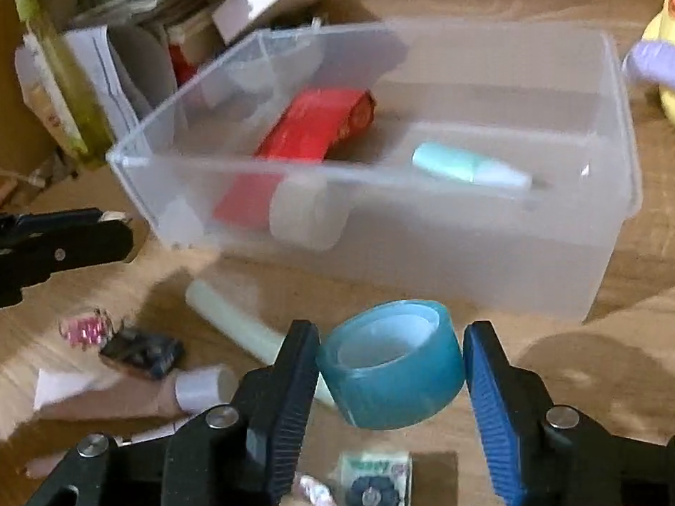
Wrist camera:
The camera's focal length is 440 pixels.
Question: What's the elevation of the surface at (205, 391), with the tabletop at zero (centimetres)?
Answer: ~1.9 cm

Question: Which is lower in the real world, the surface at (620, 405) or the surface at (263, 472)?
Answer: The surface at (620, 405)

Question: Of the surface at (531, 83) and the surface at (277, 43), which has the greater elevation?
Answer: The surface at (277, 43)

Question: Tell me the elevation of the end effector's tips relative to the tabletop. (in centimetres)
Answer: ~5.4 cm

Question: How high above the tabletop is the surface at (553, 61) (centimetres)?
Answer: ~5.3 cm

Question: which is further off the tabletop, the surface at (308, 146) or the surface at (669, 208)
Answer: The surface at (308, 146)

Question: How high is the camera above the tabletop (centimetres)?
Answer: ~16.8 cm

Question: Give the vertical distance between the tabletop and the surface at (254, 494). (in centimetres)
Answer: ~9.9 cm

